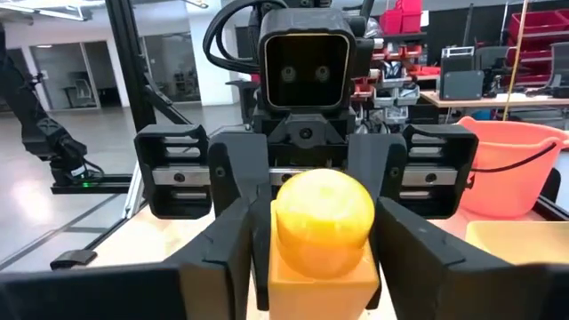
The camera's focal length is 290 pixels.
Operator: Who's farther from the camera here, the surface at (494,29) or the surface at (113,255)?
Robot: The surface at (494,29) is farther.
Operator: Quick one: the surface at (56,225) nearer the lens than the surface at (102,33)?
Robot: Yep.
Operator: Is the surface at (428,228) nearer to the point the photo was taken from than the surface at (65,85)?
Robot: Yep.
